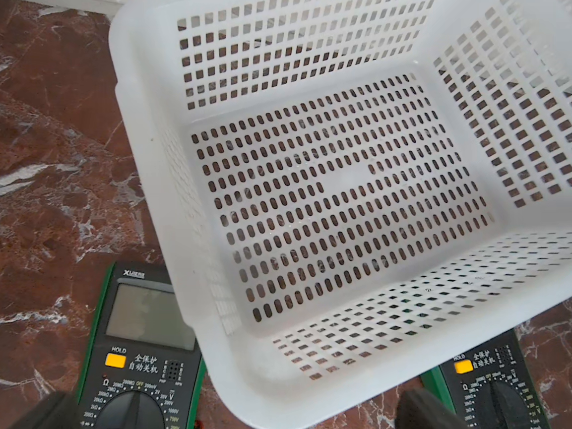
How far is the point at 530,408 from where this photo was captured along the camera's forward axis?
0.285m

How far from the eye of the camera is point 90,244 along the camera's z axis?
0.256 metres

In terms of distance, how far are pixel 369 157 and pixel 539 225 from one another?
0.502ft

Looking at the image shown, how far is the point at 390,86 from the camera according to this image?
0.374m

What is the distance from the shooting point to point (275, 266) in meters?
0.291

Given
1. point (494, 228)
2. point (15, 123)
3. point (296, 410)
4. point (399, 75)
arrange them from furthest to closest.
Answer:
point (399, 75)
point (494, 228)
point (15, 123)
point (296, 410)

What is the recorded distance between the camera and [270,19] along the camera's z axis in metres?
0.276

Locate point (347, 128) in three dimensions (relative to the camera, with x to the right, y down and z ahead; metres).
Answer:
(0.058, -0.079, 0.344)

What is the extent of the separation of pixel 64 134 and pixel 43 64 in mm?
75

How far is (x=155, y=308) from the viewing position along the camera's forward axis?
0.762ft

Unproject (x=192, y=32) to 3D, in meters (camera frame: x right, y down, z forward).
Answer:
(-0.071, -0.127, 0.242)

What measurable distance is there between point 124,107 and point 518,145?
340mm

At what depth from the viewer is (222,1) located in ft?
0.777

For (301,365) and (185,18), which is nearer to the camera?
(301,365)

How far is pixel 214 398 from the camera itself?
0.249 metres

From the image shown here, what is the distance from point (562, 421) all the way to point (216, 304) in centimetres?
32.5

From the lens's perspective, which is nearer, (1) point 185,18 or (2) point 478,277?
(1) point 185,18

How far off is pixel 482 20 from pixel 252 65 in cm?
21.4

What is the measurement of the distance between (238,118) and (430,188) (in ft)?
0.645

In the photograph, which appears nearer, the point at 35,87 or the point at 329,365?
the point at 329,365

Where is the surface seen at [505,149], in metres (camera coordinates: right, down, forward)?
(0.202, -0.057, 0.349)

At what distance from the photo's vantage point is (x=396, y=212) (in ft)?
1.081

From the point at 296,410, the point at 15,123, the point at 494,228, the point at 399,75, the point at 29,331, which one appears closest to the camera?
the point at 296,410
